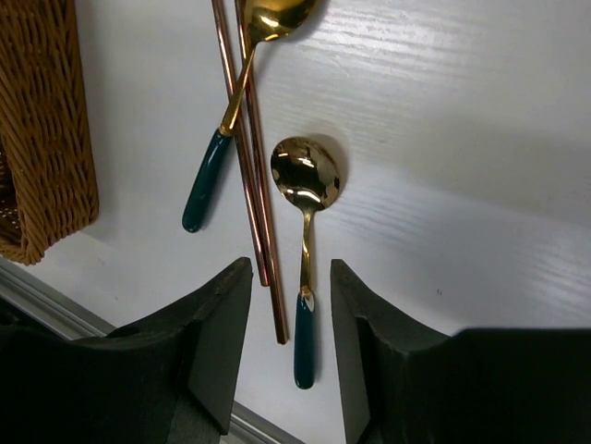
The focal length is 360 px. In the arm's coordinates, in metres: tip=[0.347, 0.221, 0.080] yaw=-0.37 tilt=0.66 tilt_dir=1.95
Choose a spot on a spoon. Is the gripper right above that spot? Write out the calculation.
Spoon: at (305, 170)
Where the gripper would land: (348, 213)
Gap right in the image: about -0.017 m
Gap up in the image: about 0.027 m
Image right, in the arm's axes = (cos(yaw), sin(yaw)) = (cos(-0.37), sin(-0.37)) = (0.932, -0.362)
Image up, in the arm's axes = (-sin(yaw), cos(yaw)) = (0.362, 0.932)
Move = gap right * image right + gap up * image up = -0.017 * (0.932, -0.362) + 0.027 * (0.362, 0.932) = (-0.006, 0.031) m
Target = tip + move = (0.347, 0.221) + (-0.006, 0.031) = (0.341, 0.252) m
Distance to move = sqrt((-0.006)^2 + 0.031^2) = 0.032 m
Lined up (within 0.02 m)? 0.032 >= 0.02, so no
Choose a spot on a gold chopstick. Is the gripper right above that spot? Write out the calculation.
Gold chopstick: at (261, 184)
Where the gripper would land: (348, 213)
Gap right in the image: about -0.055 m
Gap up in the image: about 0.009 m
Image right, in the arm's axes = (cos(yaw), sin(yaw)) = (cos(-0.37), sin(-0.37)) = (0.932, -0.362)
Image up, in the arm's axes = (-sin(yaw), cos(yaw)) = (0.362, 0.932)
Move = gap right * image right + gap up * image up = -0.055 * (0.932, -0.362) + 0.009 * (0.362, 0.932) = (-0.048, 0.028) m
Target = tip + move = (0.347, 0.221) + (-0.048, 0.028) = (0.299, 0.249) m
Distance to move = sqrt((-0.048)^2 + 0.028^2) = 0.056 m
Lined up (within 0.02 m)? 0.056 >= 0.02, so no
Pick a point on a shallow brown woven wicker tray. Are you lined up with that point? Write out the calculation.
Shallow brown woven wicker tray: at (48, 180)
Where the gripper would land: (348, 213)
Gap right in the image: about -0.212 m
Gap up in the image: about 0.001 m
Image right, in the arm's axes = (cos(yaw), sin(yaw)) = (cos(-0.37), sin(-0.37)) = (0.932, -0.362)
Image up, in the arm's axes = (-sin(yaw), cos(yaw)) = (0.362, 0.932)
Move = gap right * image right + gap up * image up = -0.212 * (0.932, -0.362) + 0.001 * (0.362, 0.932) = (-0.197, 0.078) m
Target = tip + move = (0.347, 0.221) + (-0.197, 0.078) = (0.150, 0.299) m
Distance to move = sqrt((-0.197)^2 + 0.078^2) = 0.212 m
Lined up (within 0.02 m)? 0.212 >= 0.02, so no
